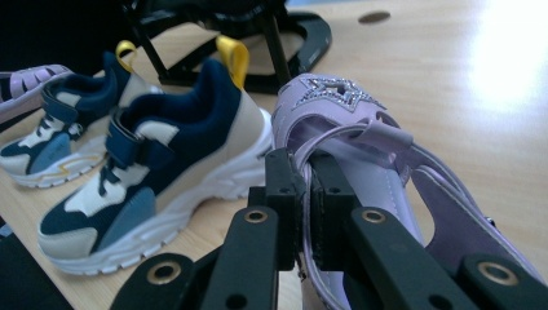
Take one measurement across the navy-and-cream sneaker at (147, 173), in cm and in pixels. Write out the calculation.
Actual span ~ 19.6 cm
Edge pixels: (38, 242), (256, 106)
Span in the image = sqrt((256 - 38)**2 + (242 - 106)**2) = 257 px
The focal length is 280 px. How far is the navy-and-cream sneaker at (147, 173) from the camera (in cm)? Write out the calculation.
Depth = focal length * actual span / span in the image = 280 * 19.6 / 257 = 21.4 cm
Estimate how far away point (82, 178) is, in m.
0.34
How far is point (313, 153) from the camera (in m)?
0.11
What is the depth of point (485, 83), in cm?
26.9
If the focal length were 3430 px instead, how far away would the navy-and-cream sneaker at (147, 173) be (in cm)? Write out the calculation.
Depth = focal length * actual span / span in the image = 3430 * 19.6 / 257 = 261.6 cm
